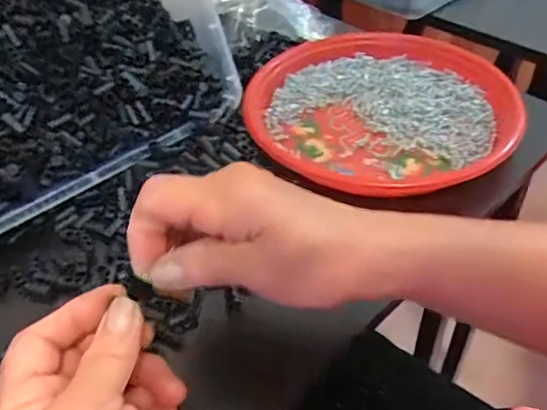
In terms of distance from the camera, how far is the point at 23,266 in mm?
374

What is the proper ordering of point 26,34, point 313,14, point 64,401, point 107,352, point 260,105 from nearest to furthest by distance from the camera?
point 64,401 → point 107,352 → point 26,34 → point 260,105 → point 313,14

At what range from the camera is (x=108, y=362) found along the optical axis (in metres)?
0.232

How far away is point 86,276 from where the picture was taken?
0.366 meters

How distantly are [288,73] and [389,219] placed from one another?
0.987 feet

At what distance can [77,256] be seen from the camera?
38.2cm

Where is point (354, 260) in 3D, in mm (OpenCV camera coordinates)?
(38, 26, 247)

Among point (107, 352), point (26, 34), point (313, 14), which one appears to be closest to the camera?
point (107, 352)

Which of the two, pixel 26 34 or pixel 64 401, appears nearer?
pixel 64 401

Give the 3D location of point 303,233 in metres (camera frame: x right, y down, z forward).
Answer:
(0.014, 0.013, 0.240)

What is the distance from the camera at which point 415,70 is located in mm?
525

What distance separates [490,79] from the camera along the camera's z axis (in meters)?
0.498

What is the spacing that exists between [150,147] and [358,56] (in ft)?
0.819

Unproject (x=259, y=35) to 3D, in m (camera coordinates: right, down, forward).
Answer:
(-0.014, -0.176, 0.549)

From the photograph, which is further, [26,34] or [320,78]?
[320,78]

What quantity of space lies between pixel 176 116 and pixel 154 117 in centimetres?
1.8

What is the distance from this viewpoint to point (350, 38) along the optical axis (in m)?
0.555

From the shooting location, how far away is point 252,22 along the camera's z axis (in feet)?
1.785

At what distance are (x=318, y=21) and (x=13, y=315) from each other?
41.0 centimetres

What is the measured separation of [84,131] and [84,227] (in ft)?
0.246

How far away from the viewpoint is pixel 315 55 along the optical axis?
544 millimetres

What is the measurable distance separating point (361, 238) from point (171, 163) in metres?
0.219

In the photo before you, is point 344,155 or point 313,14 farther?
point 313,14
